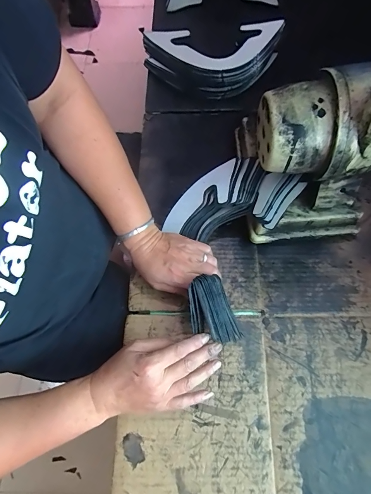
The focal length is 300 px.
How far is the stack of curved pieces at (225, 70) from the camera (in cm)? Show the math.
Edges: (142, 40), (284, 28)
True size ≈ 27.6 cm
Size in the image = √((284 − 142)² + (40 − 28)²) = 143 px
Distance = focal length × true size ÷ size in the image = 300 × 27.6 ÷ 143 = 57.9 cm
